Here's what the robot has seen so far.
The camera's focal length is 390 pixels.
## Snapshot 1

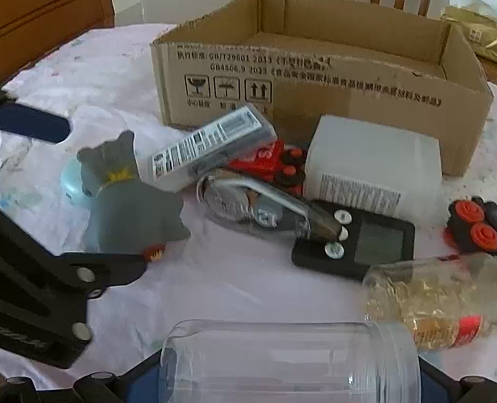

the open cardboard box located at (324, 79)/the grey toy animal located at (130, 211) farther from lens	open cardboard box
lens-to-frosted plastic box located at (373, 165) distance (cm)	22.2
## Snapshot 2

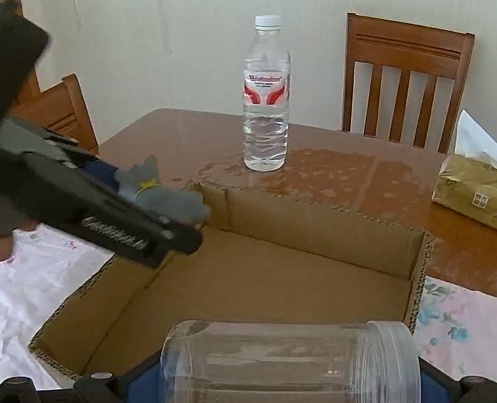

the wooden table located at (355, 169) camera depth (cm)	55.8
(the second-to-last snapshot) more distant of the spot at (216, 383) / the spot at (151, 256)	spot at (151, 256)
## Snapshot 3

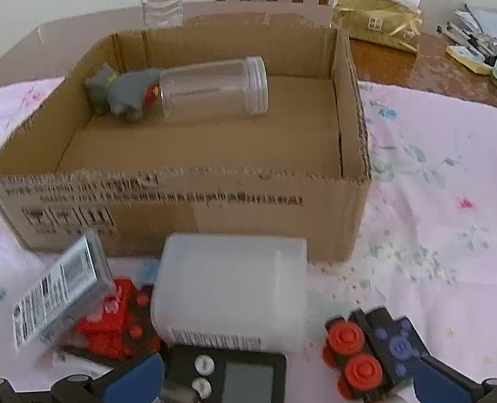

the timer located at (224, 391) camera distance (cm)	19.3
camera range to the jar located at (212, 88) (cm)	32.4
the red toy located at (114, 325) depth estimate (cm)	20.1
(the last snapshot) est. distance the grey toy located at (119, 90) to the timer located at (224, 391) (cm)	26.8
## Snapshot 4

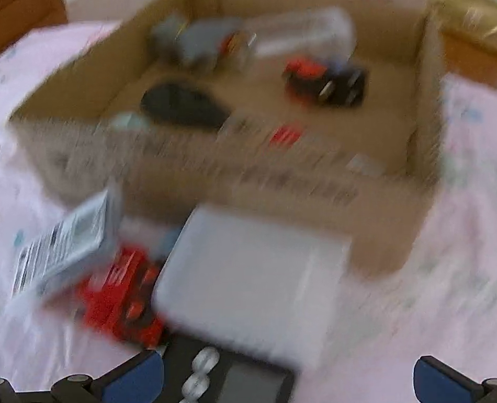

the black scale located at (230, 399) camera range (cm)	16.8
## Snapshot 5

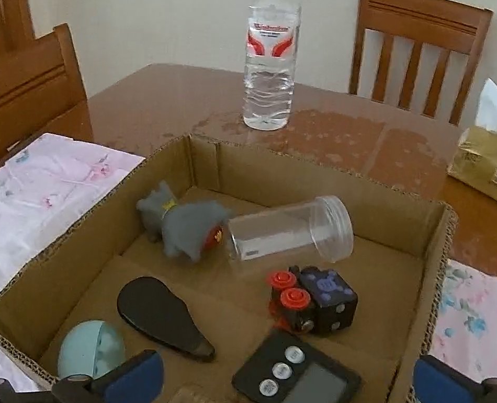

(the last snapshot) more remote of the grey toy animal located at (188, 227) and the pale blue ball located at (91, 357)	grey toy animal
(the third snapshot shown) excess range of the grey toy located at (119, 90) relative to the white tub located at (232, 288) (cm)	13.0
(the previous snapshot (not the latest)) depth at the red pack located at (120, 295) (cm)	18.6
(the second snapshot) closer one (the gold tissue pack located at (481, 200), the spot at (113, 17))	gold tissue pack located at (481, 200)
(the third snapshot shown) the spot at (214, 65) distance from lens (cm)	32.6
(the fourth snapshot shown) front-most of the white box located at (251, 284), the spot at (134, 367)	spot at (134, 367)
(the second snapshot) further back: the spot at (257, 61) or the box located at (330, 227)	spot at (257, 61)
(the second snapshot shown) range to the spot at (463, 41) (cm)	94.3
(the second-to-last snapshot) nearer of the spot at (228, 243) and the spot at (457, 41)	spot at (228, 243)
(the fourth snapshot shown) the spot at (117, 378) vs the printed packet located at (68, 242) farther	printed packet located at (68, 242)
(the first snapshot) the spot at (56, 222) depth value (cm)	24.8
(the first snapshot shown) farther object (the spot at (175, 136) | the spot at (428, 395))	spot at (175, 136)
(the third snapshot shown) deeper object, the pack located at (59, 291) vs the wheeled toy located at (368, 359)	pack
